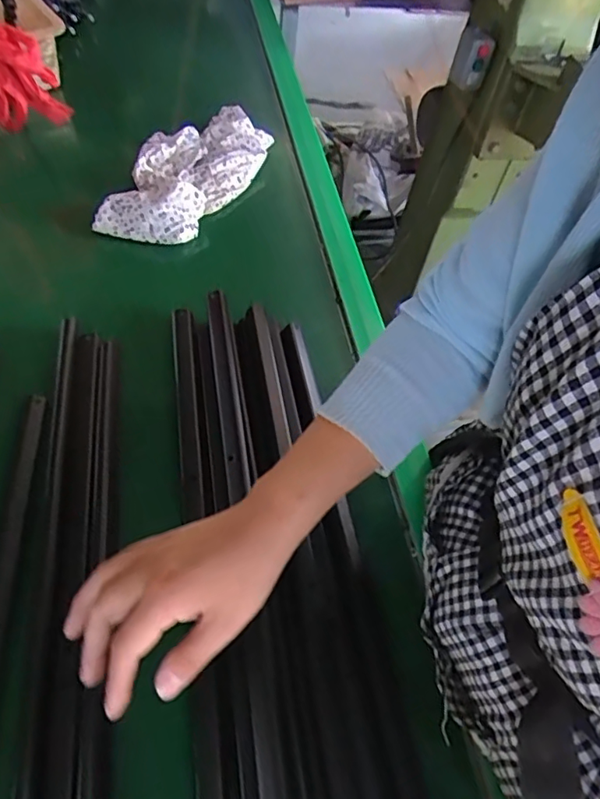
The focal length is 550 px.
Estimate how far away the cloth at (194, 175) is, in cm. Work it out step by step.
Edge pixels: (110, 236), (240, 106)
True span ≈ 24.9 cm
Apparent span = √((240 − 110)² + (236 − 106)²) = 184 px
Depth = focal length × true span ÷ apparent span = 550 × 24.9 ÷ 184 = 74.4 cm
